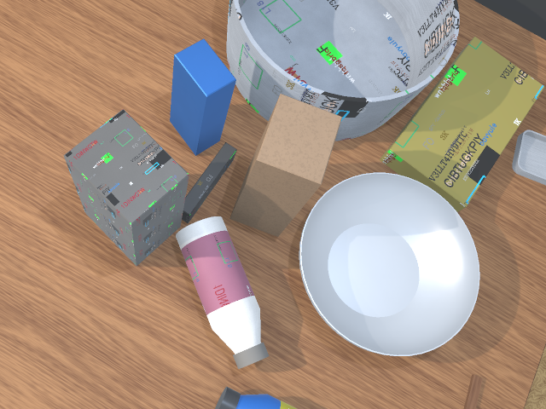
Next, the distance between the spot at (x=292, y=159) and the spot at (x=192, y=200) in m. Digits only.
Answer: 0.14
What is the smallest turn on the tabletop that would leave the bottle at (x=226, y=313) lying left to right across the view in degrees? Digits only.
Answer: 66
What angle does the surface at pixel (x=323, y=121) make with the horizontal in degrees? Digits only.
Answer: 0
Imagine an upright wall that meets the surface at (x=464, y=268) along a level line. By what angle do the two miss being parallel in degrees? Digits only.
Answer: 31
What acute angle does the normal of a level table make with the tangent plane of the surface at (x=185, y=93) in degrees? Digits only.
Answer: 0
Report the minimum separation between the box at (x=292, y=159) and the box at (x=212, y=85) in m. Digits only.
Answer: 0.04
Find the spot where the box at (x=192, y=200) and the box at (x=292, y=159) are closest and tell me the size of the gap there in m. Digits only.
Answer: 0.02
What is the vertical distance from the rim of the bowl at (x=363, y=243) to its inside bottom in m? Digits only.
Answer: 0.04
